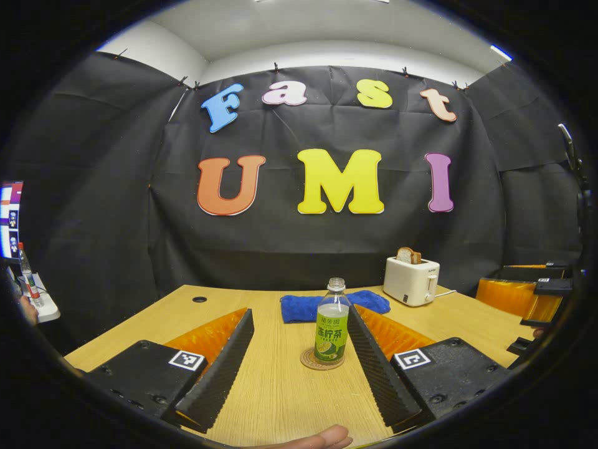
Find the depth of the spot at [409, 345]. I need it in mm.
roughly 77 millimetres
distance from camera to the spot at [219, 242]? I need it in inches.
roughly 26.8 inches
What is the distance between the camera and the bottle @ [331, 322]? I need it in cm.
roughly 25.9 centimetres
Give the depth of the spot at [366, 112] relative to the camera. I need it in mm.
roughly 700 millimetres
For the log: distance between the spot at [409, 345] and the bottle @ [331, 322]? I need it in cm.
roughly 20.4 centimetres
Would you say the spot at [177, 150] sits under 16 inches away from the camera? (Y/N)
N
